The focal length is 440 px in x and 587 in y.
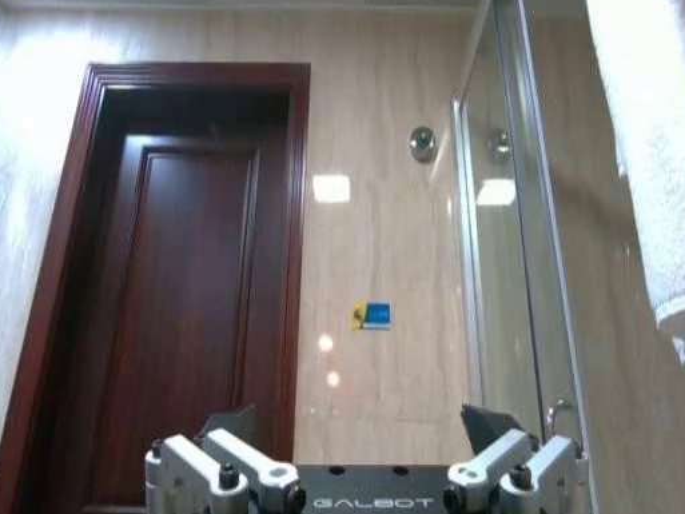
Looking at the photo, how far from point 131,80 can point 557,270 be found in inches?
55.10

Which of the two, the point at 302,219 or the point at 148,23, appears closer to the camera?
the point at 302,219

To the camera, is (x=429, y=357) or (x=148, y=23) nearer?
(x=429, y=357)

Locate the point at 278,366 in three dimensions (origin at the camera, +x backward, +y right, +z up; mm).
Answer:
(-1216, -182, -232)

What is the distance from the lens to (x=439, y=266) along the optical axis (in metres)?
1.323

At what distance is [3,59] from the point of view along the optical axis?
1.539m

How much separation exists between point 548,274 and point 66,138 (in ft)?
4.917

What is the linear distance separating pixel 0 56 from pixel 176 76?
2.176ft

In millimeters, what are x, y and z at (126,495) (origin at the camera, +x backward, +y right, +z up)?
(-1209, -621, -514)

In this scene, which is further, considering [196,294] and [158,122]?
[158,122]

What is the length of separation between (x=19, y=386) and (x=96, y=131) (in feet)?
2.153

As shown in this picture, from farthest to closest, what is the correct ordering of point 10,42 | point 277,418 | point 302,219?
point 10,42 > point 302,219 > point 277,418

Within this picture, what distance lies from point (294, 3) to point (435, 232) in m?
0.803

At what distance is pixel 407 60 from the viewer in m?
1.537

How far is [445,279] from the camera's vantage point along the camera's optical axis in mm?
1311

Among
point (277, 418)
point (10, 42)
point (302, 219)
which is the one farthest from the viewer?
point (10, 42)

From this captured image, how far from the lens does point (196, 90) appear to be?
58.93 inches

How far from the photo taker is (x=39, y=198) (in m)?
1.386

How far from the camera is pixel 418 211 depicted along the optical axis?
1378 millimetres

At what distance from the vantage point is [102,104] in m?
1.488

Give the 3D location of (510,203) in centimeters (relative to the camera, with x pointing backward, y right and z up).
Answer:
(-101.9, 39.2, 9.3)

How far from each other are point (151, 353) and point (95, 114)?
0.652 m

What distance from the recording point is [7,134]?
1.453m
